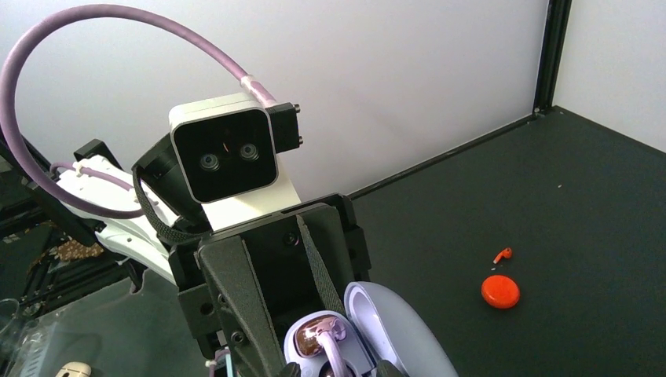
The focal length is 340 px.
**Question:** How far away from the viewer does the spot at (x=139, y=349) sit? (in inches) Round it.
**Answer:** 23 in

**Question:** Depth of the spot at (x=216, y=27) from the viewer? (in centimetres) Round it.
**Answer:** 53 cm

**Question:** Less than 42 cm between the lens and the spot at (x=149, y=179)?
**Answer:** Yes

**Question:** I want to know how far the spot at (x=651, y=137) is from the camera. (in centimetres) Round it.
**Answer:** 64 cm

